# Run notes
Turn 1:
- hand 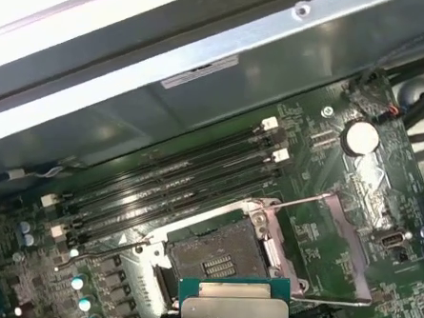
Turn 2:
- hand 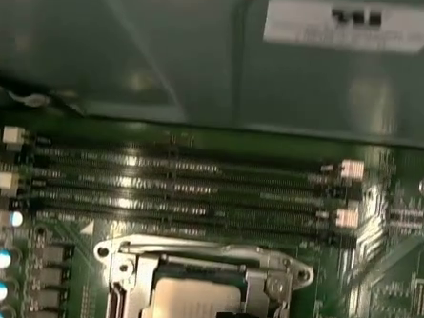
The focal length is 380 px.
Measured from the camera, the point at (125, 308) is 17.0 cm away.
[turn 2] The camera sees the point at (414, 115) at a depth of 12.5 cm.
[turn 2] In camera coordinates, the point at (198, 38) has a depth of 8.4 cm.
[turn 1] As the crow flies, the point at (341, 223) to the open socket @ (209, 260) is 9.0 cm.
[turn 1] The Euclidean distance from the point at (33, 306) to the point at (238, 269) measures 14.3 cm.
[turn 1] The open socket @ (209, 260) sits 24.4 cm from the camera.
